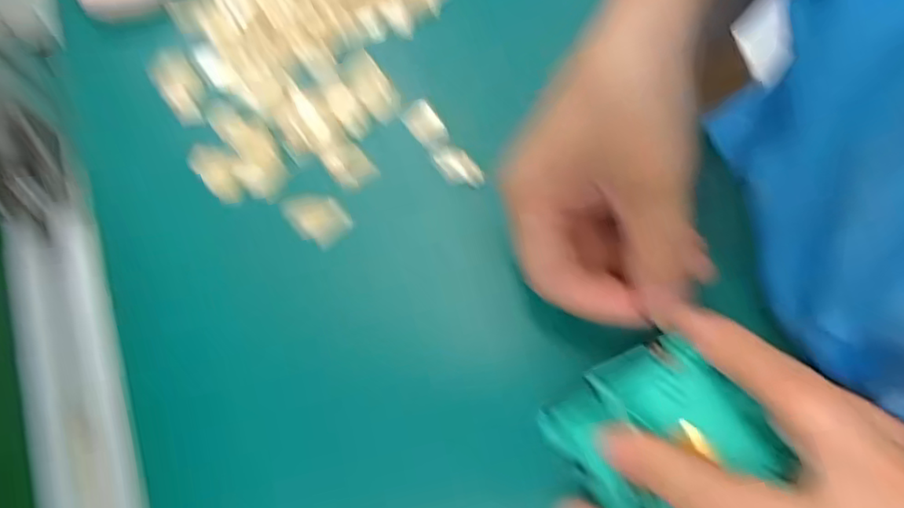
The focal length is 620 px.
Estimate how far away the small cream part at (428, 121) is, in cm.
31.1
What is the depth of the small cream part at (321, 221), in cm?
29.9
